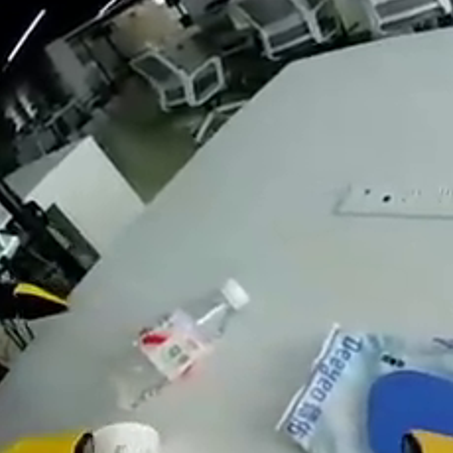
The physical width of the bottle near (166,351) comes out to 5.8 centimetres.
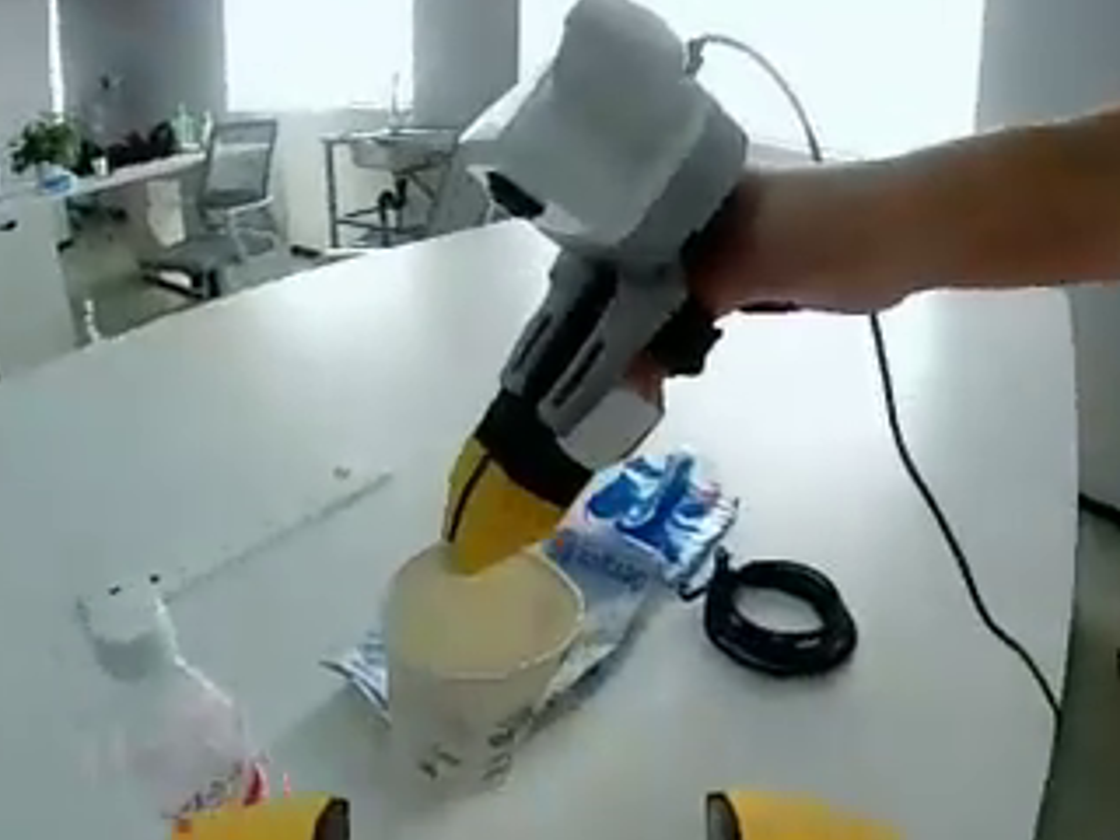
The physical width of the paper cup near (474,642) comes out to 5.5 centimetres.
